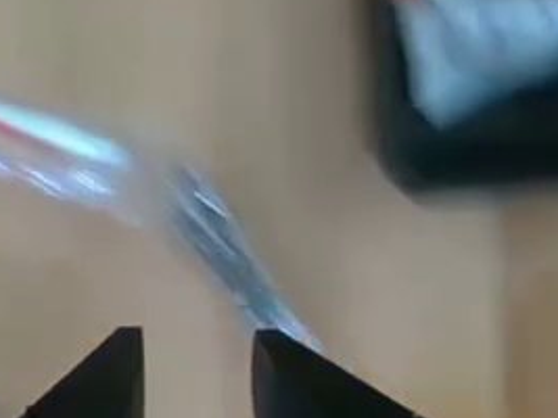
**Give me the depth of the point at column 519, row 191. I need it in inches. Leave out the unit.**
9.5

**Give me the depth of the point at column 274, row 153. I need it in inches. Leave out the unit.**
8.7

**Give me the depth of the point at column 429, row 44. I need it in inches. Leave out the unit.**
8.6

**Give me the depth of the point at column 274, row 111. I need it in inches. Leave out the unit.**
8.8

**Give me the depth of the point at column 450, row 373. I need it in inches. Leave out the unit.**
9.2

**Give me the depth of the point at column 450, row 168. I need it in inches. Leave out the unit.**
9.1

